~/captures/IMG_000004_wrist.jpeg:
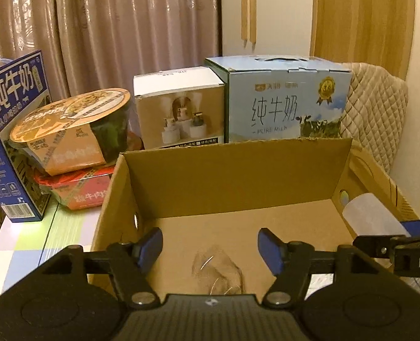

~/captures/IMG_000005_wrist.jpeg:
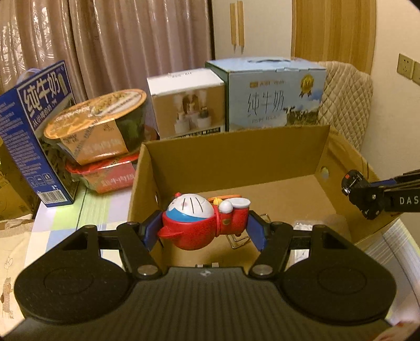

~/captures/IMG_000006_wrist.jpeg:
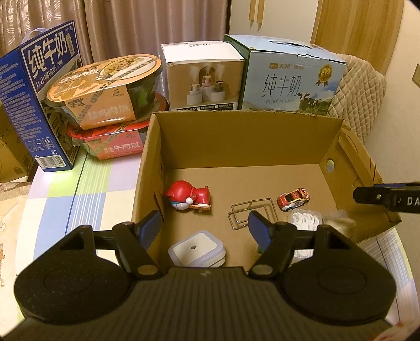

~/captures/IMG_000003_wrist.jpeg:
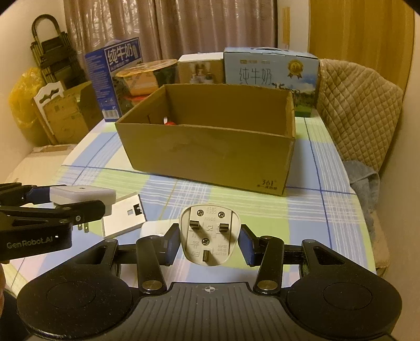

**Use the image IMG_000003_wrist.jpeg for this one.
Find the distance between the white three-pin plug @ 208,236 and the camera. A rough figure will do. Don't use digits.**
thirteen centimetres

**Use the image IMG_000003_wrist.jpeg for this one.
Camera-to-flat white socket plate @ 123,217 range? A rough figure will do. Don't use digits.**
thirty-five centimetres

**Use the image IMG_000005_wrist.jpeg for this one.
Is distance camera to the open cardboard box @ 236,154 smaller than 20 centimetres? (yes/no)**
no

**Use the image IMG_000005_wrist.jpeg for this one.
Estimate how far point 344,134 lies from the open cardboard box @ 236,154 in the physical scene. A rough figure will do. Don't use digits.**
sixty-one centimetres

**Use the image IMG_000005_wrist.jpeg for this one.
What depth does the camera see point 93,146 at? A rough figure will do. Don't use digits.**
twenty-nine centimetres

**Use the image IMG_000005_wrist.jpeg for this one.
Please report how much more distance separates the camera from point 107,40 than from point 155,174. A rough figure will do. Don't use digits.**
fifty-nine centimetres

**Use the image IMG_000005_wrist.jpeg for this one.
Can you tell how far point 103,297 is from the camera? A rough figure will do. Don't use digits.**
four centimetres

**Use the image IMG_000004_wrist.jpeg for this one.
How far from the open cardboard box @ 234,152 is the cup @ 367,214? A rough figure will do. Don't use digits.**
eighteen centimetres

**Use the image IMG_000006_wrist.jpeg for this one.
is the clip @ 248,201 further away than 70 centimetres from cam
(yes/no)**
no

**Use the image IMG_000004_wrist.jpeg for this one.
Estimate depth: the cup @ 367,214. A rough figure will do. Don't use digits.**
seventeen centimetres

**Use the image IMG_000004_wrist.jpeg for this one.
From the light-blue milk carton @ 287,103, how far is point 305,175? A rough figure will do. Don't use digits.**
thirteen centimetres

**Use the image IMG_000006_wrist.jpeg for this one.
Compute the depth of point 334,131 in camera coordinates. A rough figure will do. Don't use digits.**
thirty-one centimetres

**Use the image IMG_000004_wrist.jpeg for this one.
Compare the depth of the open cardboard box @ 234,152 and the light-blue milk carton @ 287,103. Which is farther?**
the light-blue milk carton

